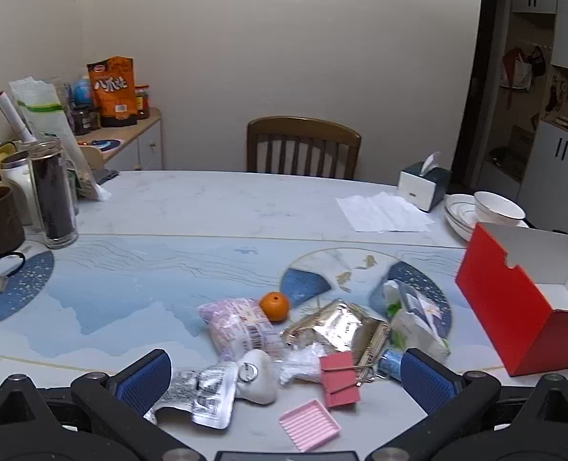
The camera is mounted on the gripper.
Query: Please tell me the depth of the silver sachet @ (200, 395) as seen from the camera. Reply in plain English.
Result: Somewhere near 0.292 m.
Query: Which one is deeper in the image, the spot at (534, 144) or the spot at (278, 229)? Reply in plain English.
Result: I'd go with the spot at (534, 144).
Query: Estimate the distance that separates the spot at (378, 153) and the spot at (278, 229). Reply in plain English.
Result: About 1.040 m, straight-line.
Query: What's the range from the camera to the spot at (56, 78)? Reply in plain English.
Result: Roughly 1.012 m from the viewpoint.
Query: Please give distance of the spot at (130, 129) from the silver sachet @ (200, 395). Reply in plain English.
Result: My estimate is 1.089 m.
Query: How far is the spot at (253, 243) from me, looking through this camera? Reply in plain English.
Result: 0.583 m from the camera.
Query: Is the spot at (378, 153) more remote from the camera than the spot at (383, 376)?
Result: yes
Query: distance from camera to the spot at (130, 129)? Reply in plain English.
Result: Maybe 1.139 m.
